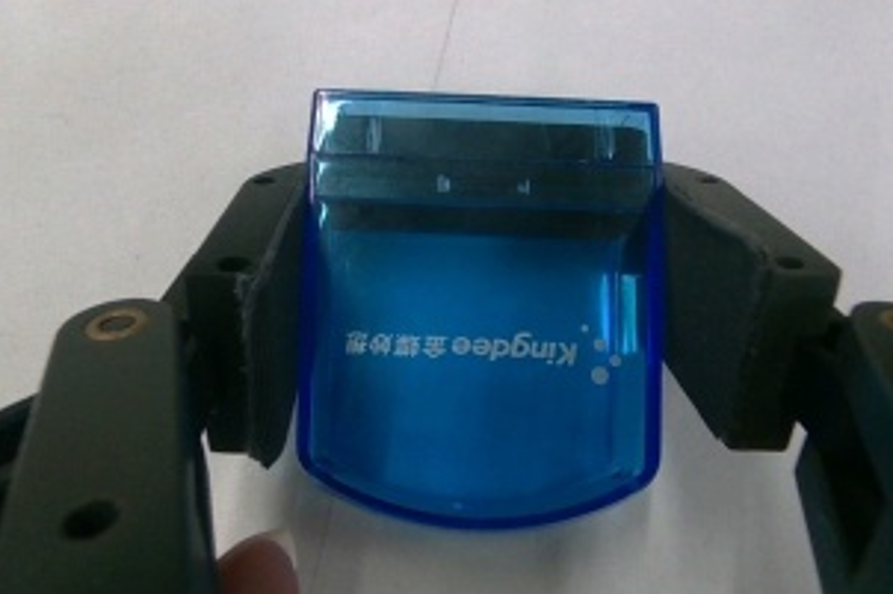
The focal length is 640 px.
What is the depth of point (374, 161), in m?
0.08
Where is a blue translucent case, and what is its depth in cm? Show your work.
Location: (480, 320)
Edges: (476, 524), (488, 98)
Size in pixels = √((488 - 476)² + (524 - 98)²) = 426 px
Physical size ≈ 5.5 cm
Distance = focal length × physical size / size in pixels = 640 × 5.5 / 426 = 8.3 cm
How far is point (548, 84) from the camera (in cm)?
11.8
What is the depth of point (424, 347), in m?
0.08
